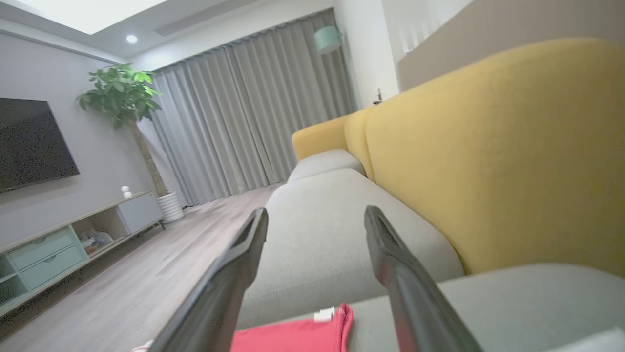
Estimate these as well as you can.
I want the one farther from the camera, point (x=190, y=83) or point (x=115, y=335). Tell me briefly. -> Looks like point (x=190, y=83).
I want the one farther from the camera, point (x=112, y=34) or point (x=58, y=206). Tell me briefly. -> Looks like point (x=112, y=34).
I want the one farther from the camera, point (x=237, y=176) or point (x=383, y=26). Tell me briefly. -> Looks like point (x=237, y=176).
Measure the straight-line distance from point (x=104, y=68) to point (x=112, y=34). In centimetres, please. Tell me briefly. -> Around 43 centimeters.
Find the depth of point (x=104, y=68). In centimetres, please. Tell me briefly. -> I'd estimate 289 centimeters.
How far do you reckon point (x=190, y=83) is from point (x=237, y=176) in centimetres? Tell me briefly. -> roughly 145 centimeters
